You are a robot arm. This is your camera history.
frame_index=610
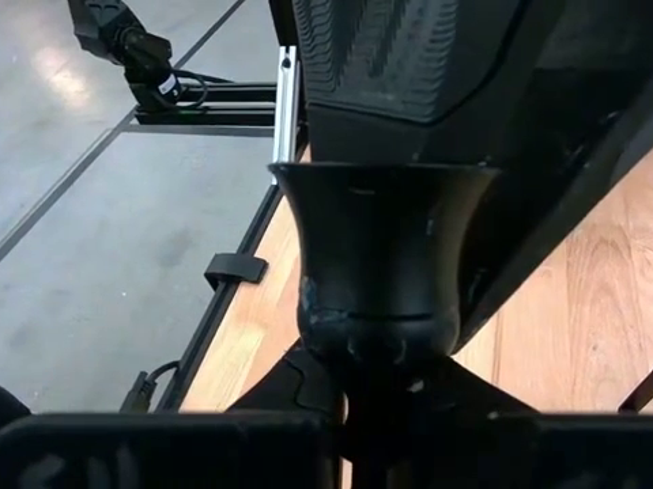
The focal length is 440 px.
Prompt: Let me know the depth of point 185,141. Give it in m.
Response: Looking through the camera, point 185,141 is about 2.078 metres away.

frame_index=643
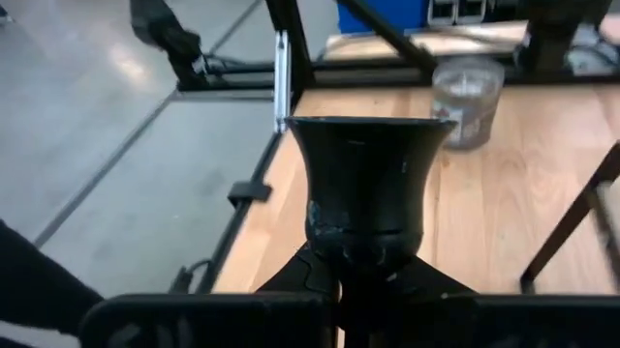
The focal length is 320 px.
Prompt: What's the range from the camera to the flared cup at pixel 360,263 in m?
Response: Judging by eye, the flared cup at pixel 360,263 is 0.074 metres from the camera.

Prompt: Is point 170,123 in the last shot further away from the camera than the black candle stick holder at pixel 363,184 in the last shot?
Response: yes

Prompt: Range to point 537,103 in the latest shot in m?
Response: Point 537,103 in the latest shot lies at roughly 0.425 metres from the camera.

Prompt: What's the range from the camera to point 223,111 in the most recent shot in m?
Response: Point 223,111 in the most recent shot is at a depth of 2.064 metres.

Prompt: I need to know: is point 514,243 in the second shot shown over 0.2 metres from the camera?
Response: yes

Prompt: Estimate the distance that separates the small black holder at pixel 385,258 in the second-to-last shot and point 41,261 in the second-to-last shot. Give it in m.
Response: The 3D distance between the small black holder at pixel 385,258 in the second-to-last shot and point 41,261 in the second-to-last shot comes to 1.972 metres.

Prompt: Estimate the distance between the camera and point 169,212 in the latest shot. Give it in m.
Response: The range from the camera to point 169,212 in the latest shot is 1.564 metres.

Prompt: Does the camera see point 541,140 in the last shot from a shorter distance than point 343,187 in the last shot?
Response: no

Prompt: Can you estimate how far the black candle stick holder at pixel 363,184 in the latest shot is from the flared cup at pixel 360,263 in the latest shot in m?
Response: From the flared cup at pixel 360,263 in the latest shot to the black candle stick holder at pixel 363,184 in the latest shot it is 0.019 metres.

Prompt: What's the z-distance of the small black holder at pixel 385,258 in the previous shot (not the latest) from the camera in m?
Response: The camera's distance to the small black holder at pixel 385,258 in the previous shot (not the latest) comes out to 0.068 metres.

